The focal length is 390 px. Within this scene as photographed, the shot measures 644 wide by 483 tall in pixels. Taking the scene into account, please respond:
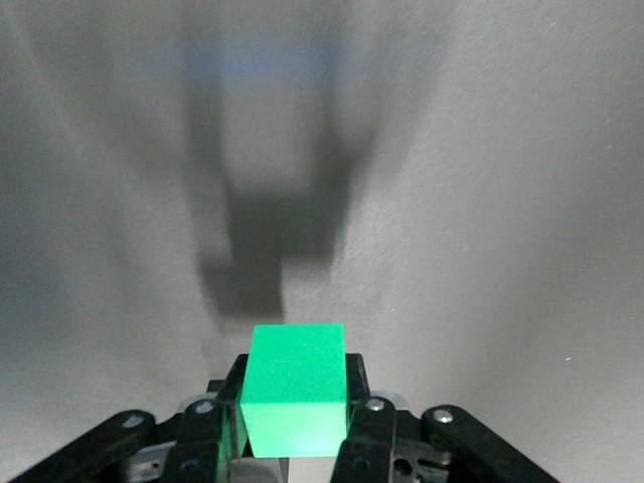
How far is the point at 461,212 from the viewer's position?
17.0 cm

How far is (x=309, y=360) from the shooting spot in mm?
137

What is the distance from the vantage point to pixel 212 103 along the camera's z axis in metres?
0.142

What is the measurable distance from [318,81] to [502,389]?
0.707 ft

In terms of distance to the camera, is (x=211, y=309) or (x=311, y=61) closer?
(x=311, y=61)

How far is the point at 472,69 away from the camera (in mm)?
137

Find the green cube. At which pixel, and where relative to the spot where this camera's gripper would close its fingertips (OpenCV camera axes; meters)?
(295, 388), offset (0.001, -0.015, -0.037)

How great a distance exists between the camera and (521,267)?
0.188 meters

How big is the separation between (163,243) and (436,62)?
136mm

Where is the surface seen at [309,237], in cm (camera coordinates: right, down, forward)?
(-0.7, -0.4, 17.7)

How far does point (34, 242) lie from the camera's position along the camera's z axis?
17.7 cm

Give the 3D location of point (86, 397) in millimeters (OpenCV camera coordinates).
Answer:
(-151, 96, 245)

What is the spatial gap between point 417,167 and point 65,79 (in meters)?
0.134

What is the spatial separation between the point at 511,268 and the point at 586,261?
35mm

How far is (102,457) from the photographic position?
9.5cm

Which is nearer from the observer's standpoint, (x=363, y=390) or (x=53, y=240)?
(x=363, y=390)

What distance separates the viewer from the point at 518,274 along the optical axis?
0.624ft

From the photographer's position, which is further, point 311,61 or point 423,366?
point 423,366
